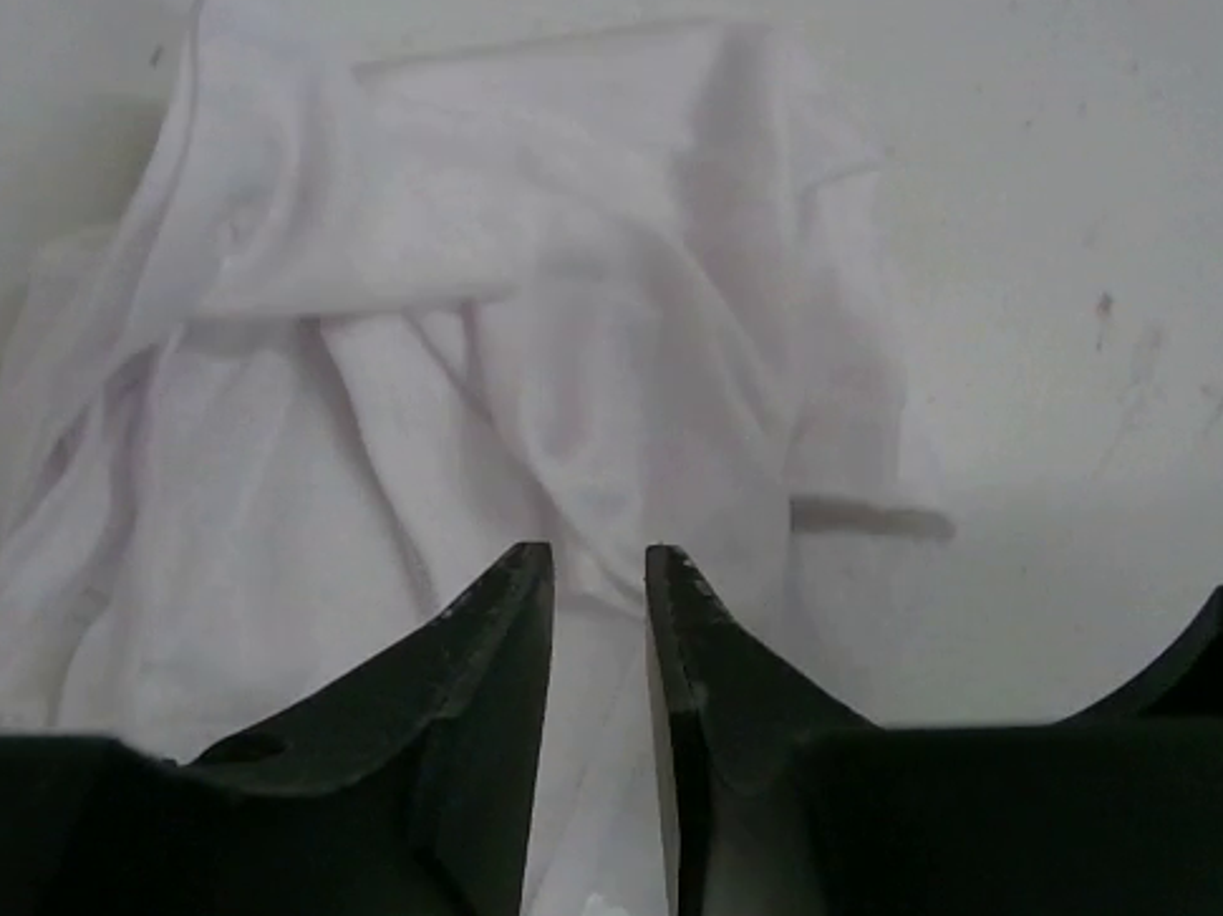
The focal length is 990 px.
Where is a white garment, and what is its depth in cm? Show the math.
Pixel: (409, 319)
Edge pixels: (78, 236), (783, 591)
Size in pixels = sqrt((783 - 78)^2 + (591 - 236)^2) = 789 px
Real size: about 20.4 cm
Depth = focal length * real size / size in pixels = 990 * 20.4 / 789 = 25.6 cm
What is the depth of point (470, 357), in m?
0.254
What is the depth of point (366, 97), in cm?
24.8
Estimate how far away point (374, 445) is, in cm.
24.0
